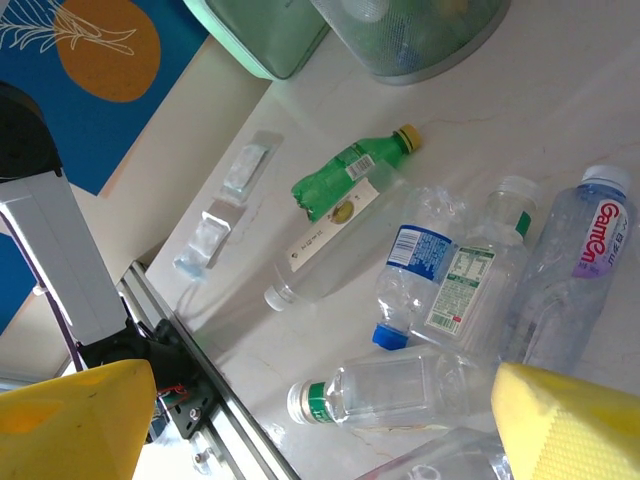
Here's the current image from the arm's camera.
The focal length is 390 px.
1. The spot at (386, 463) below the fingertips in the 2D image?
Yes.
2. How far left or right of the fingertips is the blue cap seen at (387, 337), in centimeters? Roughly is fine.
6 cm right.
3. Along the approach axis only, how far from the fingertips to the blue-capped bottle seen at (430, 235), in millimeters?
Approx. 245 mm.
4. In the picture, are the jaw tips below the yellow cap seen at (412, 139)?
Yes.
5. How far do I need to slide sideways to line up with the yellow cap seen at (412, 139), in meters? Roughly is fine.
0.10 m right.
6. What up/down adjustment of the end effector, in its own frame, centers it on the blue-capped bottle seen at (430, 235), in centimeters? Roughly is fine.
8 cm down.
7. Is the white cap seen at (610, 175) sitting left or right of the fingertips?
Right.
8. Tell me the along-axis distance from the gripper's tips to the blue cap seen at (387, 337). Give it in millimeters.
Approx. 206 mm.
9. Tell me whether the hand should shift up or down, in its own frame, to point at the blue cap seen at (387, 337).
Down.
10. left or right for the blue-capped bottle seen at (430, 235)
Right.
